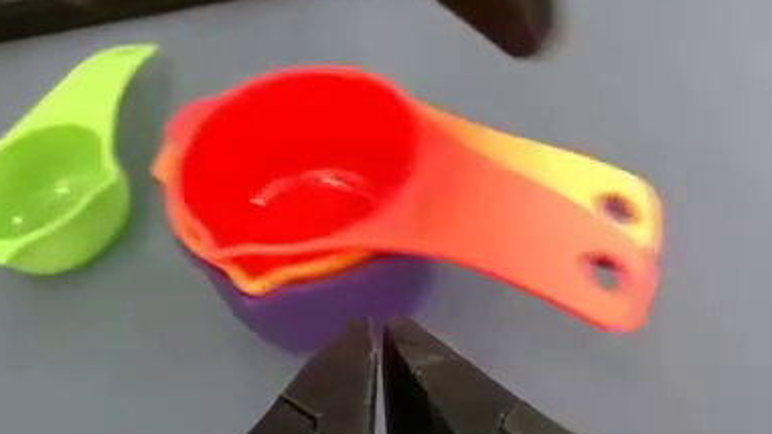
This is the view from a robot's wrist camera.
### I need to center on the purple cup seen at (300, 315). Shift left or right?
left

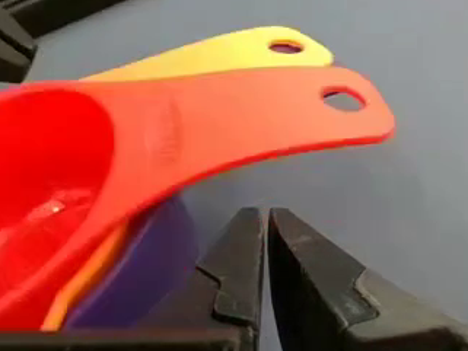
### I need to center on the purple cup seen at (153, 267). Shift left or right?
left

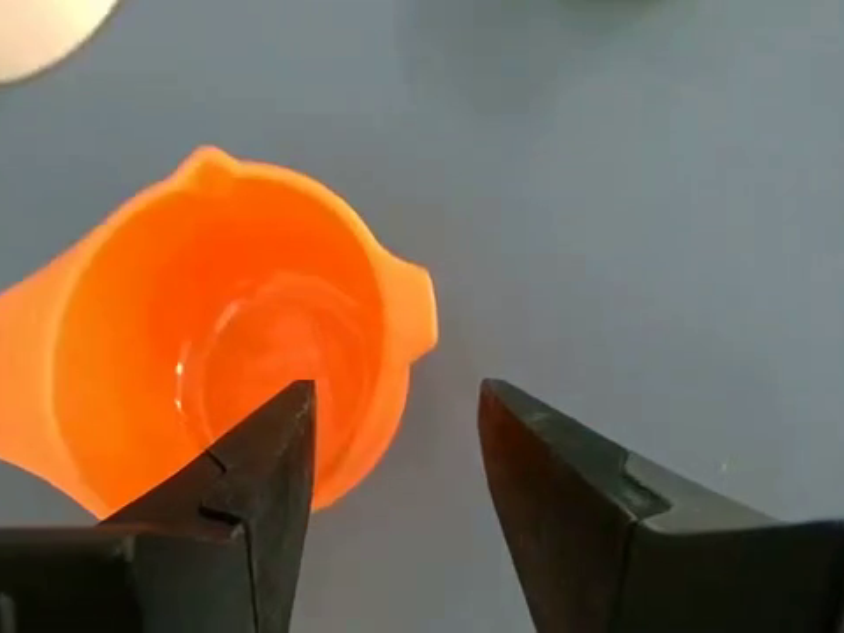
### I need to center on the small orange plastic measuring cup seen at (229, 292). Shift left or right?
left

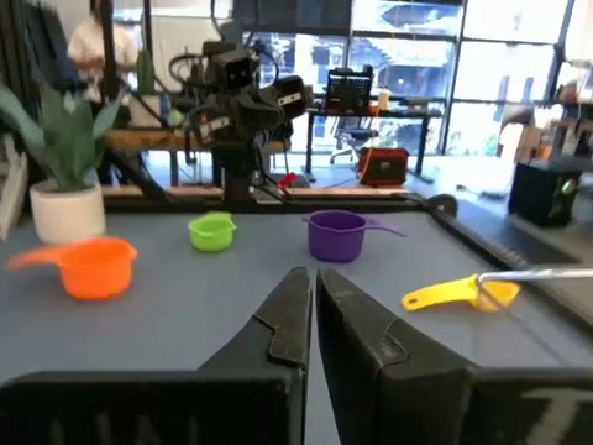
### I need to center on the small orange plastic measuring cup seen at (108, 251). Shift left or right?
left

